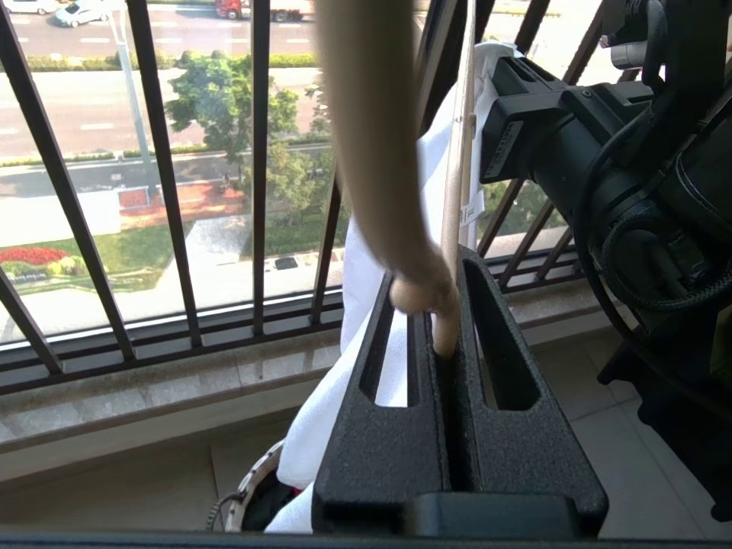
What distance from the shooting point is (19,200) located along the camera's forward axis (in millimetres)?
584

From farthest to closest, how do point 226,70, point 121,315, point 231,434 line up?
point 231,434 → point 121,315 → point 226,70

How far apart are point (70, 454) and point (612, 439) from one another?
1.239 m

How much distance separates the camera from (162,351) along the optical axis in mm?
847

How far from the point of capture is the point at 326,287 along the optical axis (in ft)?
3.083

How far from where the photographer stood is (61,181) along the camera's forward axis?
0.561 m

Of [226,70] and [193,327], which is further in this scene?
[193,327]

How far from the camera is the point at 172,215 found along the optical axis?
0.647 meters

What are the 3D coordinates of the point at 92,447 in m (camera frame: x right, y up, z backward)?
(-0.463, -0.296, -0.868)

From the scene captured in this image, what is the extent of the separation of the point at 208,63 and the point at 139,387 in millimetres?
570

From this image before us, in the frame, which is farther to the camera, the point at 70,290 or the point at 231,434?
the point at 231,434

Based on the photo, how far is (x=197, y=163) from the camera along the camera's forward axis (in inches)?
24.51

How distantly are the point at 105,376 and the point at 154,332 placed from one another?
0.112 meters

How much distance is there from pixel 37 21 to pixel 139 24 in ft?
0.276

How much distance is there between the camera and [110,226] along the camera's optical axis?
25.73 inches

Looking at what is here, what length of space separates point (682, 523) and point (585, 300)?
2.067 ft

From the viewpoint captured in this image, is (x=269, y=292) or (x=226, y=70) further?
(x=269, y=292)

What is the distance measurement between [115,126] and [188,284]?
267mm

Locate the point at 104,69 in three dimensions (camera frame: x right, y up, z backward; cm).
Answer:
(-25.4, 20.1, -50.2)

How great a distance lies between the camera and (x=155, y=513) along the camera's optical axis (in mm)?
951

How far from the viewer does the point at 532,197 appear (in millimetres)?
990

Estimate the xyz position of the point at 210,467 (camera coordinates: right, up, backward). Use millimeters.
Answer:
(-307, -387, -1009)

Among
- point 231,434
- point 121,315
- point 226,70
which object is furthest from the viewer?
point 231,434
